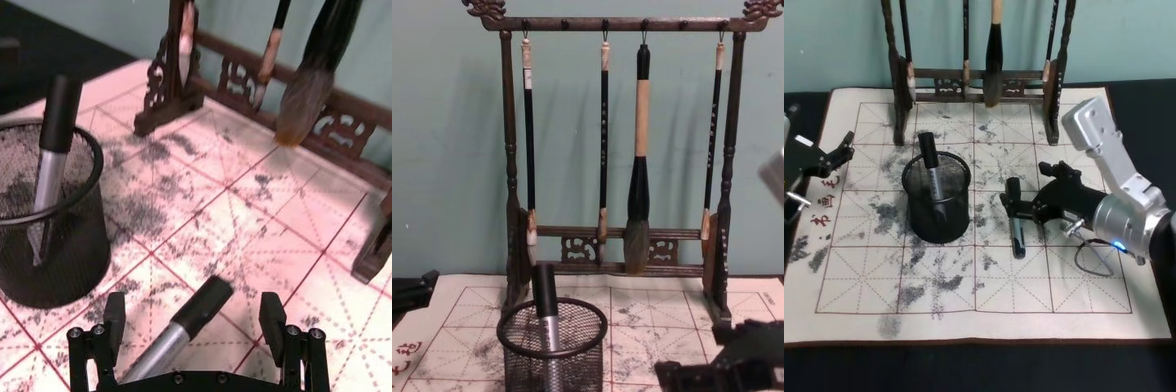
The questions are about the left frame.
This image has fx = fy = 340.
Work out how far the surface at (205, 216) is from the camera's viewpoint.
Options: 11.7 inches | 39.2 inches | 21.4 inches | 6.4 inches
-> 11.7 inches
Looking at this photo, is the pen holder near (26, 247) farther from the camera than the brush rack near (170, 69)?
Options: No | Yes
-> No
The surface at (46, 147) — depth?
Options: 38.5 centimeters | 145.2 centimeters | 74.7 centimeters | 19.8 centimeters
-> 19.8 centimeters
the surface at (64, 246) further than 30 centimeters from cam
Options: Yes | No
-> No
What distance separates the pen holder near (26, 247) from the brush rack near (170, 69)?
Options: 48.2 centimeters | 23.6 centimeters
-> 23.6 centimeters
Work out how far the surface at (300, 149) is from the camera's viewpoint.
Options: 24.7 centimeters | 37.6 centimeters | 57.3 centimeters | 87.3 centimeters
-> 37.6 centimeters
